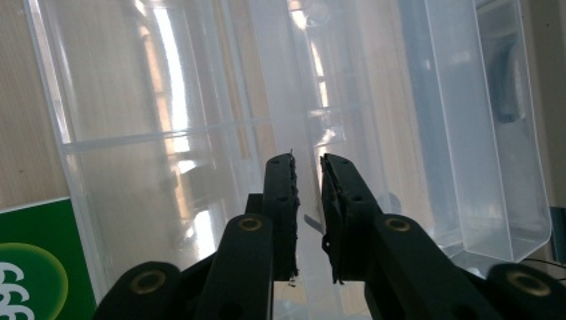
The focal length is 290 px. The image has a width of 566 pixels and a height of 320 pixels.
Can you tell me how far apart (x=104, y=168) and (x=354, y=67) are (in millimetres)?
285

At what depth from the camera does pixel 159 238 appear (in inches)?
9.89

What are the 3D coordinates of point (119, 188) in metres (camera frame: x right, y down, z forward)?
(-0.135, 0.024, 0.240)

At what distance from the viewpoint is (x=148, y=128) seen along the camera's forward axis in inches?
9.93

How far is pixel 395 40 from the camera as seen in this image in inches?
14.95

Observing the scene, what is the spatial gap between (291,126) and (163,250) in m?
0.17

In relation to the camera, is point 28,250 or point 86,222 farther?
point 86,222

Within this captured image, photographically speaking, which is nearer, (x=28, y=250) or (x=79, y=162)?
(x=28, y=250)

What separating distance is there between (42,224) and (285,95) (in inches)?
8.99

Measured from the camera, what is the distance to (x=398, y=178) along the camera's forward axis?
14.50 inches

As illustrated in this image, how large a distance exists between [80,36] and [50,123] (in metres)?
0.07

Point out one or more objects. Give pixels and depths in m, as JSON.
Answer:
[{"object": "green label", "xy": [27, 267], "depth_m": 0.150}]

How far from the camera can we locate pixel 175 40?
266mm

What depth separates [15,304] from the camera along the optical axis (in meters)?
0.15

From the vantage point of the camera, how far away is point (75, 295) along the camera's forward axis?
159 mm

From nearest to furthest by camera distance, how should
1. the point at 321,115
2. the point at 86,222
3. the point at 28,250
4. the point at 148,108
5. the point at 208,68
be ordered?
1. the point at 28,250
2. the point at 86,222
3. the point at 148,108
4. the point at 208,68
5. the point at 321,115

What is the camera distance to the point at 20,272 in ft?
0.49

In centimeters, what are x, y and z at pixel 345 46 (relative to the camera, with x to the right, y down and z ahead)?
(7.5, -13.6, 34.5)
